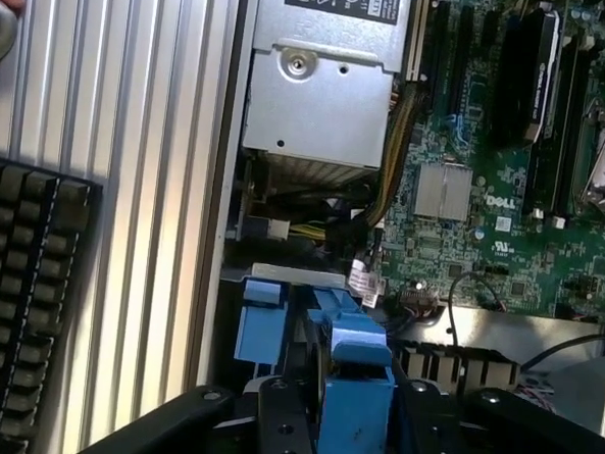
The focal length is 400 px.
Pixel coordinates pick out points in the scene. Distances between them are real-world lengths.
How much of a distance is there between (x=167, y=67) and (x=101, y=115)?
0.068 m

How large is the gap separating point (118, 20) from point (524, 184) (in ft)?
1.210

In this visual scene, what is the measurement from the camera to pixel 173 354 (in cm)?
35.2

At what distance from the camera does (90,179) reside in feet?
1.110

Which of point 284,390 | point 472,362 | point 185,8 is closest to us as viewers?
point 284,390

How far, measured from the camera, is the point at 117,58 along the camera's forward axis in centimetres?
33.7

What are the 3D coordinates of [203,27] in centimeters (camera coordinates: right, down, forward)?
(-8.4, -16.9, 34.1)

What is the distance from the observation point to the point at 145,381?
1.156 ft

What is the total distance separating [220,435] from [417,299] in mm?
264

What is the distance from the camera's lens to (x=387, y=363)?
120 mm

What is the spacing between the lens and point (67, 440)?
34.9 centimetres

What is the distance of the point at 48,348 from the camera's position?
12.40 inches

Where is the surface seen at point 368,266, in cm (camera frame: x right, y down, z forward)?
(4.6, 2.7, 27.6)

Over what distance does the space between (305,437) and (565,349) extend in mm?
367

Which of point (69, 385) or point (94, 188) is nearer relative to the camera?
point (94, 188)

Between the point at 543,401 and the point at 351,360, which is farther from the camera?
the point at 543,401

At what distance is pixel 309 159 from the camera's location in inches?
7.16

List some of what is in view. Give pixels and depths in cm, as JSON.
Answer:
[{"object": "motherboard", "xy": [495, 206], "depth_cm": 33.7}, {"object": "drive cage", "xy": [259, 324], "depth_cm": 19.0}, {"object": "disk", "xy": [356, 380], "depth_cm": 11.4}]
